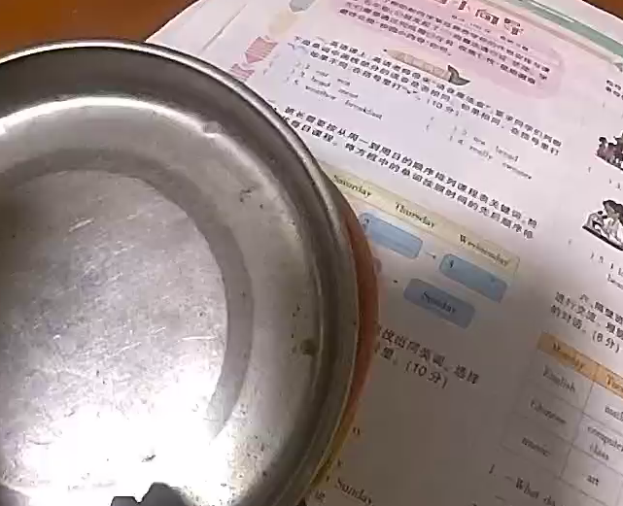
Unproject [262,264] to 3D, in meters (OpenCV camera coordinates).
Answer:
(-0.012, 0.003, 0.143)

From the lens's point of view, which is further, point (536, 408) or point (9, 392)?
point (536, 408)

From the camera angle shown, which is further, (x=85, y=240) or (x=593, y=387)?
(x=593, y=387)

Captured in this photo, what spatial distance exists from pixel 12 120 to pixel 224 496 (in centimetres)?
11.4

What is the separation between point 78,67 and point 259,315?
8.1 centimetres

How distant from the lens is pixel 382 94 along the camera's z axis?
9.00 inches

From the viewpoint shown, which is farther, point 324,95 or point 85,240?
point 324,95

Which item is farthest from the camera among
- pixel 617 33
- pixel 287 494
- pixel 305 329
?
pixel 617 33

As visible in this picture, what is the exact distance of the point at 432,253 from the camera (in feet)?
0.634

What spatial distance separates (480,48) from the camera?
9.82 inches

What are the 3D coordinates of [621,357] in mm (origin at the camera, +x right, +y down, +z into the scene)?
(106, 30, 180)

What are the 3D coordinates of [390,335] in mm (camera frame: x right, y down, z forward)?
(24, 24, 178)

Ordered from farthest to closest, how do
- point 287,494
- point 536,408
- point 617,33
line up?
1. point 617,33
2. point 536,408
3. point 287,494

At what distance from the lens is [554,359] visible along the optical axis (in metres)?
0.178

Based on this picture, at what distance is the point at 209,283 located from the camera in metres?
0.142

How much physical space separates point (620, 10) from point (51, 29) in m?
0.295

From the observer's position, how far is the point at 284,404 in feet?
0.428

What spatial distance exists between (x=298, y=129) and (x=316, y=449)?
131mm

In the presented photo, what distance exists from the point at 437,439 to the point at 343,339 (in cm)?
5.8

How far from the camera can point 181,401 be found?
132 mm

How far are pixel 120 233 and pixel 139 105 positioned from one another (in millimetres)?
35

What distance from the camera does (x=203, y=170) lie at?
0.149m

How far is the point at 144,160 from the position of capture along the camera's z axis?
0.150m
